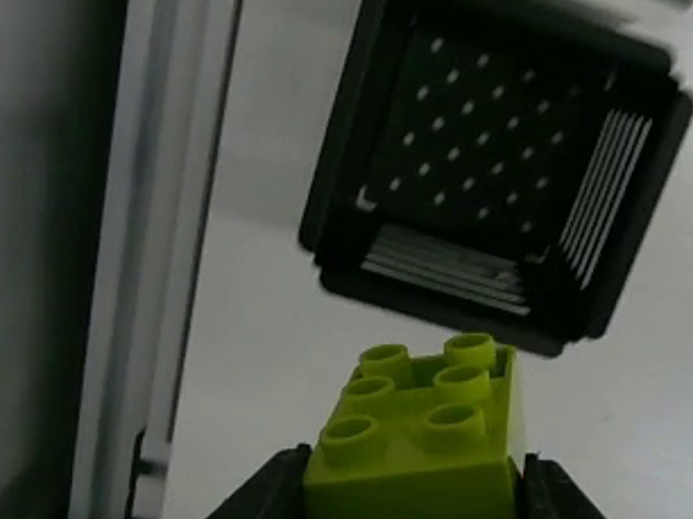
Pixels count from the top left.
Is the spot at pixel (623, 196) less than 140 mm from the camera? (Y/N)

N.

what depth is the spot at pixel (7, 431) at
(Unit: mm) Number only.

442

does the spot at pixel (286, 132) exceed 200 mm in distance from the camera
(Y/N)

Y.

